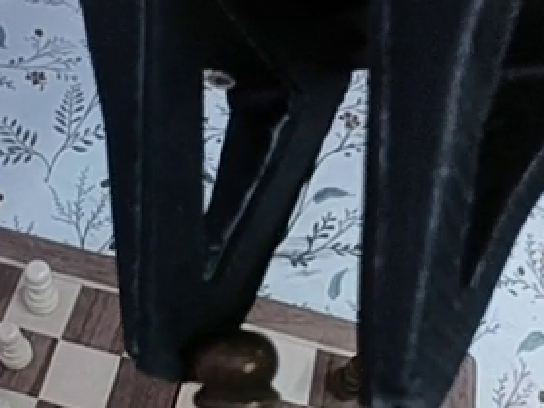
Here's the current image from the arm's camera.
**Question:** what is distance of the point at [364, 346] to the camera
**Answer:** 2.7 in

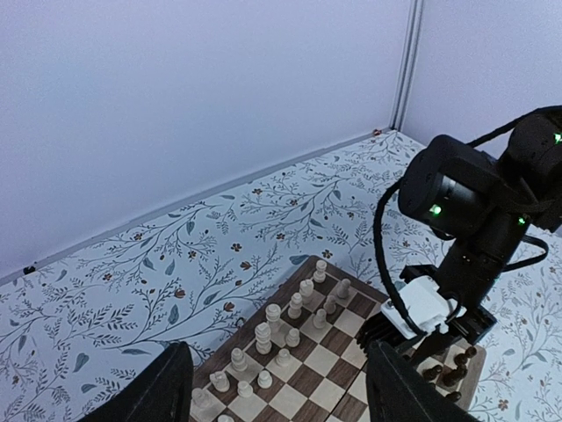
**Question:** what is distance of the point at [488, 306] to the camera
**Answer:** 14.7 in

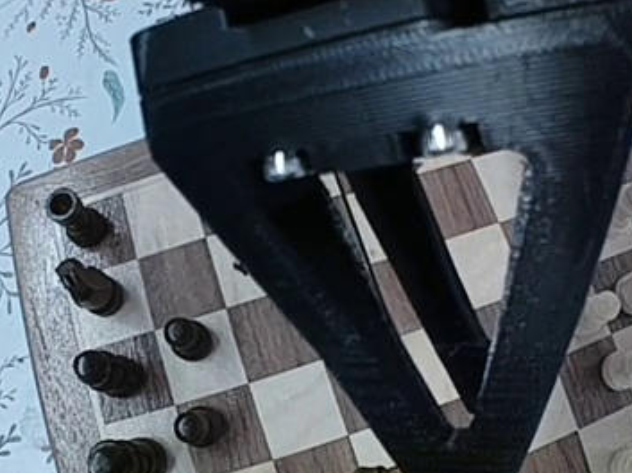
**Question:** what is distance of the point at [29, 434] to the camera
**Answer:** 9.5 in

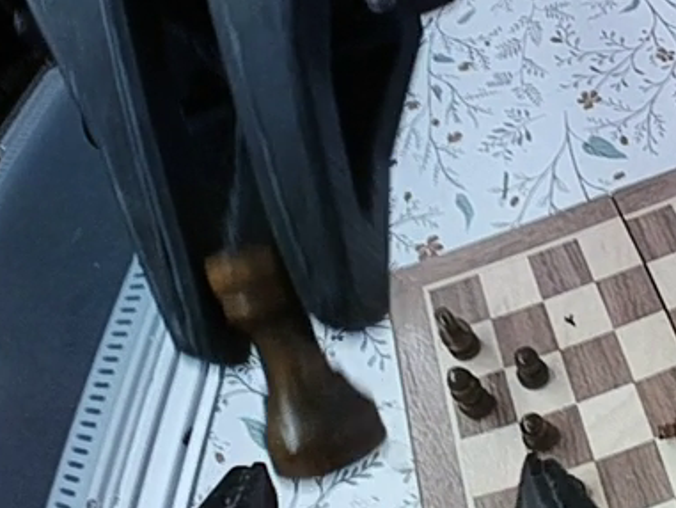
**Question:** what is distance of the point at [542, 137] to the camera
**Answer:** 15.9 in

